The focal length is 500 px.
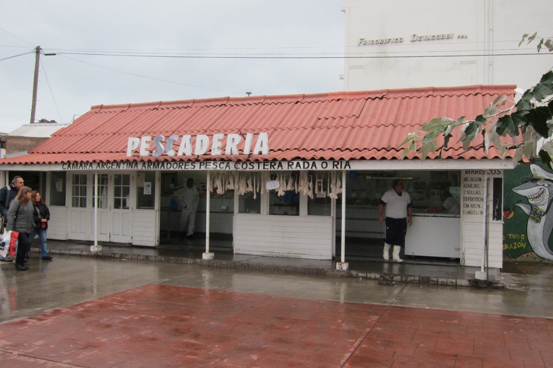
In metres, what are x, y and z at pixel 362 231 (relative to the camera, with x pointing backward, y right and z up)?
(-14.70, 2.52, -1.40)

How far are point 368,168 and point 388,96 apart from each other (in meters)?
3.89

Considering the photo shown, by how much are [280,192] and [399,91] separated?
14.2ft

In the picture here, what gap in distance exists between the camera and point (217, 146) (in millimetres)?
11148

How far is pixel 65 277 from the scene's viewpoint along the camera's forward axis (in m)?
10.1

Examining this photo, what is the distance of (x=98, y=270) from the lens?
10977 mm

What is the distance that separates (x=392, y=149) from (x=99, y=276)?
6557 mm

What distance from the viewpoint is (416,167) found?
9.48 metres

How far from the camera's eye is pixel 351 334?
6480 millimetres

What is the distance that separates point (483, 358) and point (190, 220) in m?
10.7

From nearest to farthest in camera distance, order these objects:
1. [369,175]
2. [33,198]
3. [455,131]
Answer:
[455,131] < [33,198] < [369,175]

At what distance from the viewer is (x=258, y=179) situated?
12.3 metres

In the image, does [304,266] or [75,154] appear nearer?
[304,266]

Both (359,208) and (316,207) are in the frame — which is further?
(359,208)

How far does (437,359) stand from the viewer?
5.59 meters

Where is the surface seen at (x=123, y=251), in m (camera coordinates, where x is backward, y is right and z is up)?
(-13.05, -4.00, -1.76)

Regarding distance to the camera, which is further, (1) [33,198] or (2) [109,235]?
(2) [109,235]

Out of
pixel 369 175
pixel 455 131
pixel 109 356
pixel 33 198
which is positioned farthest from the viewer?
pixel 369 175

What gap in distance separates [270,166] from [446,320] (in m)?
5.02

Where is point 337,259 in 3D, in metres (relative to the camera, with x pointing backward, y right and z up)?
(-11.99, 1.47, -1.80)

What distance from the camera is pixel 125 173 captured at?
14297 millimetres

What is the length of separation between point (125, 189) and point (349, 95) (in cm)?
688

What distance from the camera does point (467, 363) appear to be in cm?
547
